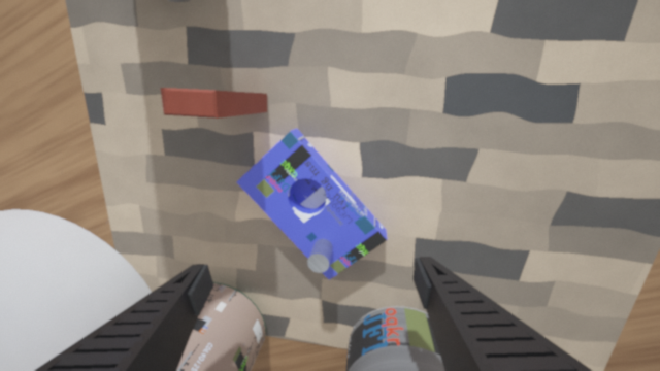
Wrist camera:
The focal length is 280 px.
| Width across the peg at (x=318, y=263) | 0.4 in |
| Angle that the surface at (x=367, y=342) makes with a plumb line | 0 degrees |
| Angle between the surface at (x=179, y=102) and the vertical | 90 degrees |
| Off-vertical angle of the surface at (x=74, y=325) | 4 degrees |
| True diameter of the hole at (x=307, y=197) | 0.8 in |
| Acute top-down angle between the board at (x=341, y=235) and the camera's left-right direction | 48 degrees |
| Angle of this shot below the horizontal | 71 degrees |
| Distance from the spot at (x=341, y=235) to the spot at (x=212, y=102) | 3.6 in |
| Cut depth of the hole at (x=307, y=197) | 0.4 in |
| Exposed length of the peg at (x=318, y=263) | 0.6 in |
